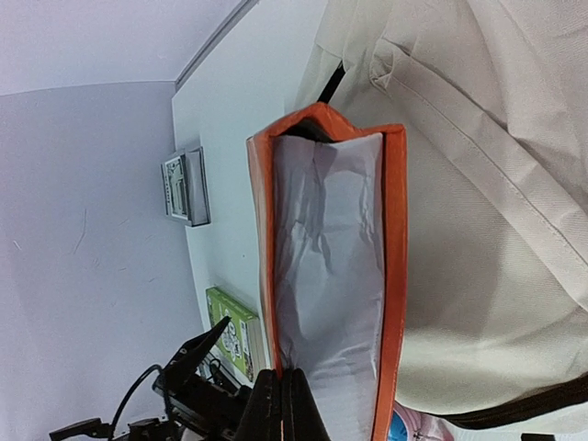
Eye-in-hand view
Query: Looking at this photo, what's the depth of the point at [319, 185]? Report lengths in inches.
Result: 3.7 inches
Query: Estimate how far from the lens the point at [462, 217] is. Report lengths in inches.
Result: 7.3 inches
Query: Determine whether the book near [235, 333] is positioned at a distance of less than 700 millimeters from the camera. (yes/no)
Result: Yes
